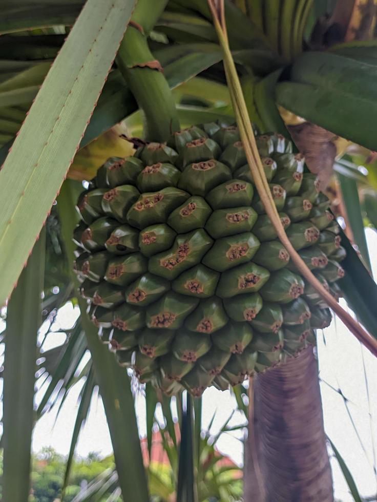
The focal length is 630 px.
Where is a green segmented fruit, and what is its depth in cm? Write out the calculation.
Pixel: (203, 259)
Edge pixels: (127, 365), (287, 142)
Size in pixels = sqrt((287 - 127)**2 + (365 - 142)**2) = 274 px
Real size ~ 19.0 cm
Depth = focal length * real size / size in pixels = 630 * 19.0 / 274 = 43.7 cm
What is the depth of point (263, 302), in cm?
43.5
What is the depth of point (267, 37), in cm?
51.2
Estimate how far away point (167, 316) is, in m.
0.427
